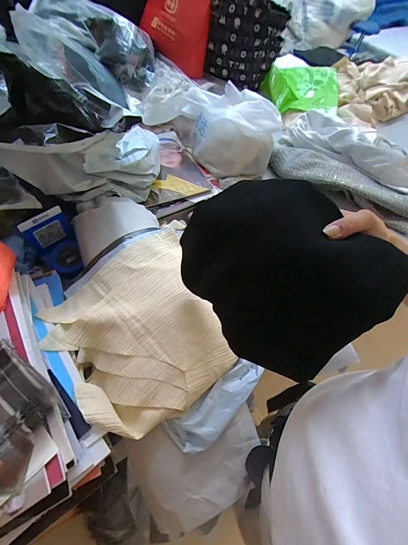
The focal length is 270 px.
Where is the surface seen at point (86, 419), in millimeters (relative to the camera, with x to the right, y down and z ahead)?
(-177, 220, 402)

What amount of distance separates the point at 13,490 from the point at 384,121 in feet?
5.274

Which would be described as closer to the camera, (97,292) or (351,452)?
(351,452)

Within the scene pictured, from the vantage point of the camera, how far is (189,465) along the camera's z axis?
16.78 inches

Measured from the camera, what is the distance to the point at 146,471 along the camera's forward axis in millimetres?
449

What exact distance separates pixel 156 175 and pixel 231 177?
26.1 cm

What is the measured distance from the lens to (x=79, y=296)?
21.01 inches

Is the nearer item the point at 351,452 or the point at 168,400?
the point at 351,452

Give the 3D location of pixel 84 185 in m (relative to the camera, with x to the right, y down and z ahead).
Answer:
(-0.288, -0.210, 0.644)

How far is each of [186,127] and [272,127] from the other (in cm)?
35.8

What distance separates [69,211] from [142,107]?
527 mm

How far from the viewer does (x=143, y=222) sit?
0.649 meters

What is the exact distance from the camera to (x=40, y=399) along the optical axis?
349 millimetres

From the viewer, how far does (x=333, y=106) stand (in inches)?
43.38

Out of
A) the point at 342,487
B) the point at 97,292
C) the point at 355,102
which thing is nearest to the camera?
the point at 342,487

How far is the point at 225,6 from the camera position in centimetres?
132.7

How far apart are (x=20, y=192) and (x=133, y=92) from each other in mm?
656

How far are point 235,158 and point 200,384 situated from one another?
0.696 m

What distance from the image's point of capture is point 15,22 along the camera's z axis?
0.747m

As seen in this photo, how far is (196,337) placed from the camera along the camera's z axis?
0.485 meters

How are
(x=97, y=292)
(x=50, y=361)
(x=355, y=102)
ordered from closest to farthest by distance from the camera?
(x=50, y=361) → (x=97, y=292) → (x=355, y=102)

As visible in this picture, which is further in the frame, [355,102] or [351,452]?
[355,102]

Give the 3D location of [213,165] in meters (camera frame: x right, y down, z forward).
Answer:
(0.033, -0.355, 0.884)
